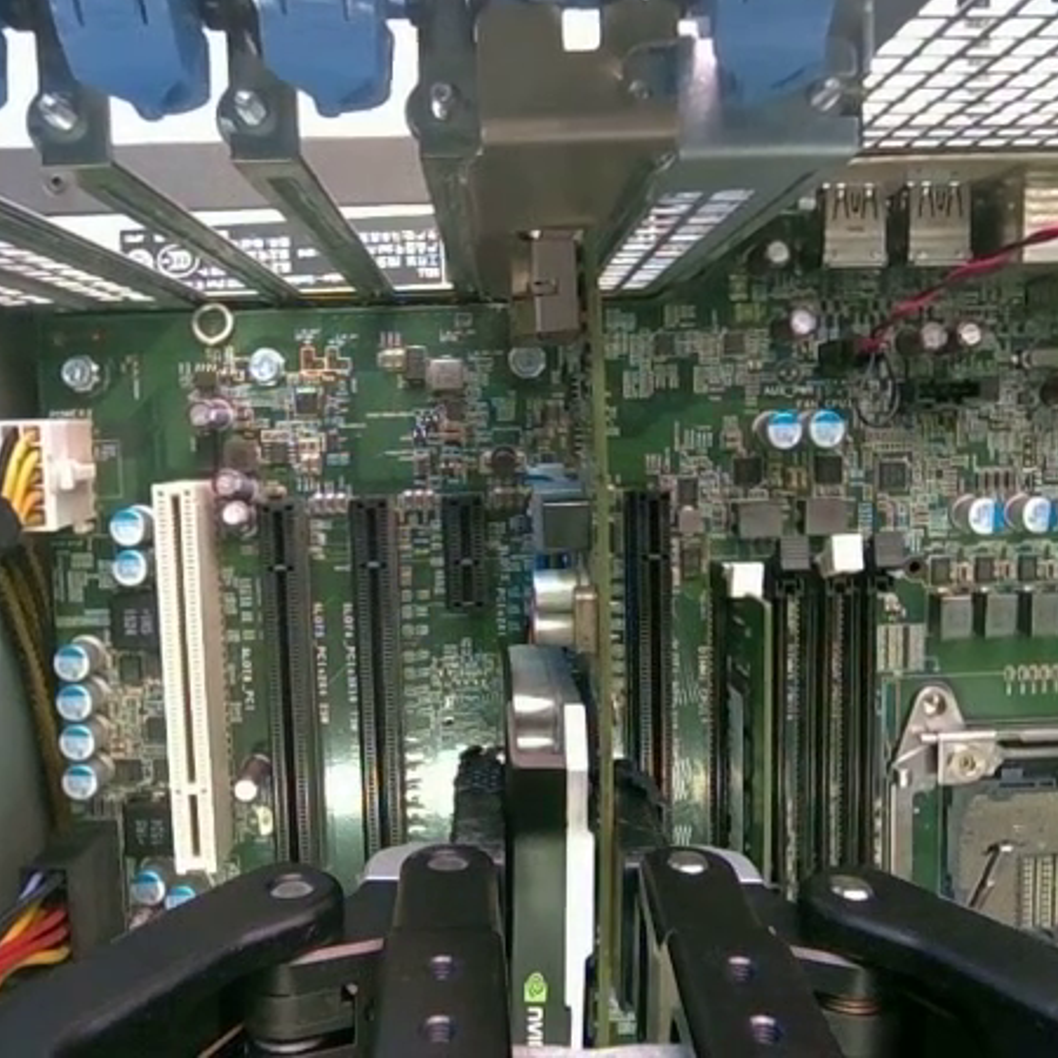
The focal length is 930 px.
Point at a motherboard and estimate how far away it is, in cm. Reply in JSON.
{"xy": [344, 433], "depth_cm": 20.9}
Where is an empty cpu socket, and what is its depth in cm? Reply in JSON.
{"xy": [1045, 833], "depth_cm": 21.6}
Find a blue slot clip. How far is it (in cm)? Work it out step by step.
Position in the image: (320, 1)
Opposite edges: (261, 26), (383, 16)
Size in the image = sqrt((383 - 261)**2 + (26 - 16)**2) = 122 px
Actual size ~ 1.1 cm
Distance = focal length * actual size / size in the image = 930 * 1.1 / 122 = 8.4 cm
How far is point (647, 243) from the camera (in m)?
0.14
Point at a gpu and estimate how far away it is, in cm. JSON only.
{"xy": [551, 824], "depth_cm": 12.6}
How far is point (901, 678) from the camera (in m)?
0.21
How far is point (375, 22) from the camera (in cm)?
8.6
